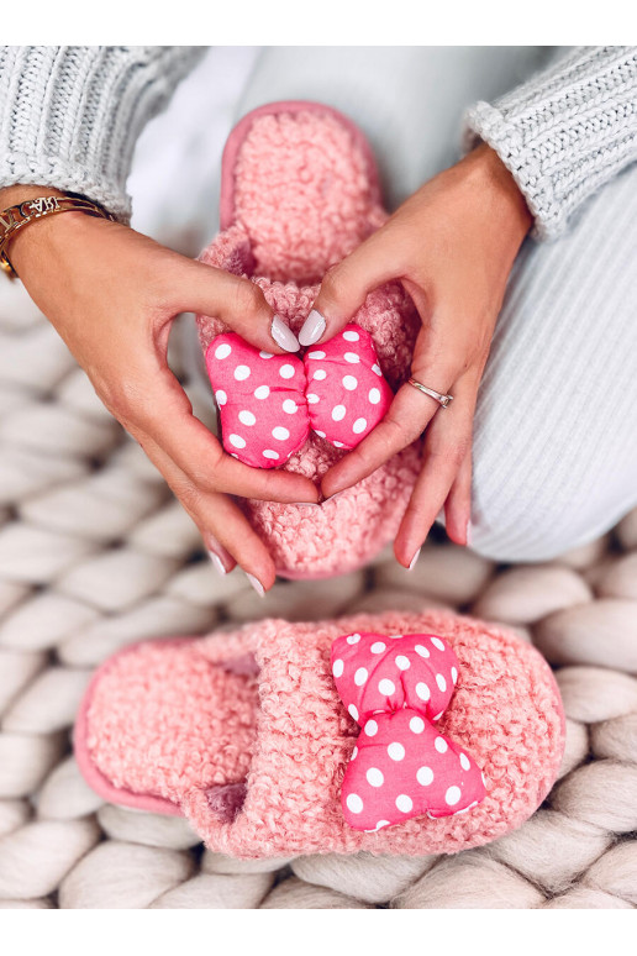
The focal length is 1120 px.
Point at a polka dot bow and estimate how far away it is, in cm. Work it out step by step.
Pixel: (401, 730)
Edges: (384, 636), (414, 814)
Apparent span = √((414 − 384)² + (814 − 636)²) = 181 px
Physical span ≈ 9.1 cm
Depth = focal length × physical span ÷ apparent span = 1120 × 9.1 ÷ 181 = 56.3 cm
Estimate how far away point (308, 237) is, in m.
0.67
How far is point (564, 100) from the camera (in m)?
0.65
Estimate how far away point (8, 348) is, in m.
0.83
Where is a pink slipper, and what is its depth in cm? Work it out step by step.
Pixel: (309, 745)
Edges: (75, 734), (561, 734)
Apparent span = 561 − 75 = 486 px
Physical span ≈ 26.0 cm
Depth = focal length × physical span ÷ apparent span = 1120 × 26.0 ÷ 486 = 59.9 cm
